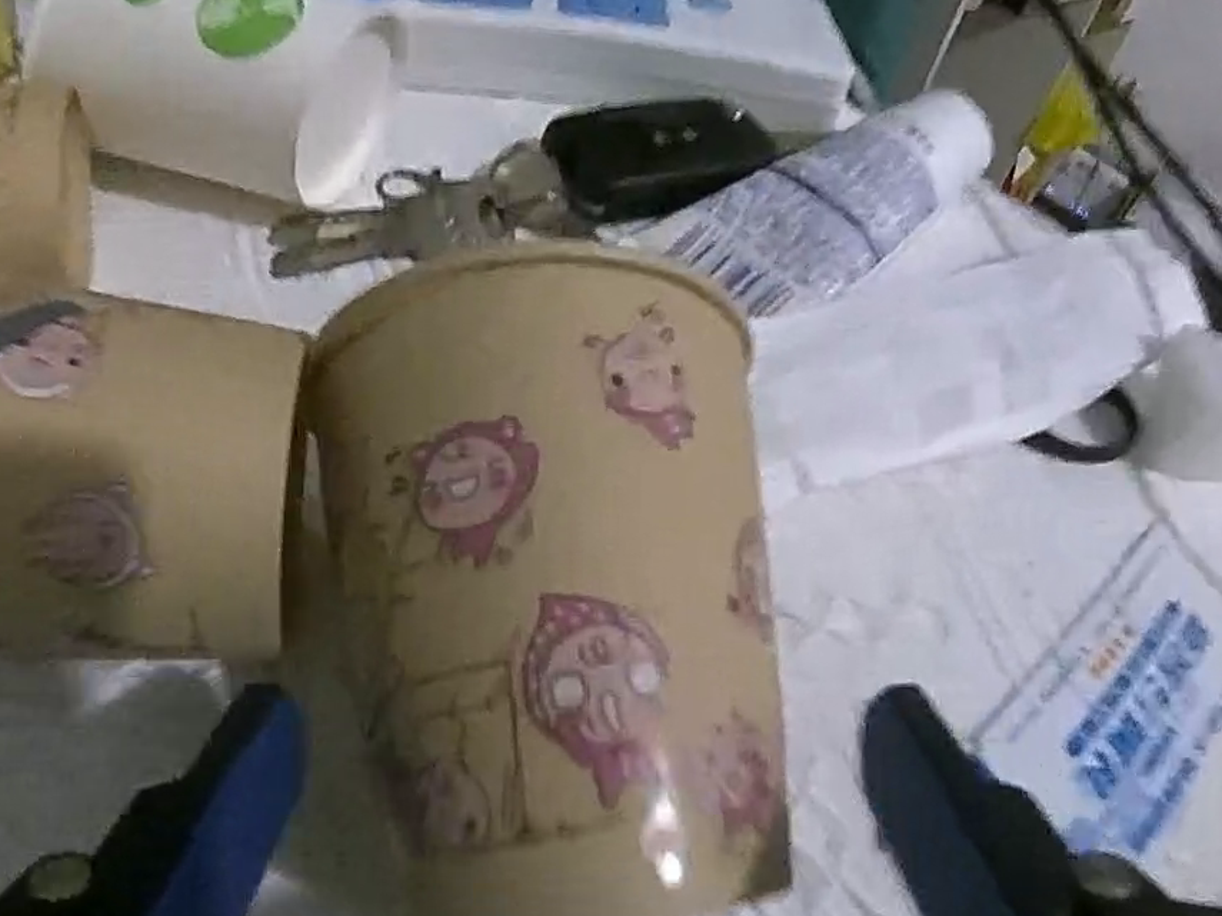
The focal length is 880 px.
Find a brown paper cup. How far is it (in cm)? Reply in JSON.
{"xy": [535, 433], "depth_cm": 10.6}
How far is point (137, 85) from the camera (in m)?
0.169
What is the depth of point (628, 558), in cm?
10.3
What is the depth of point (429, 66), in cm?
24.0
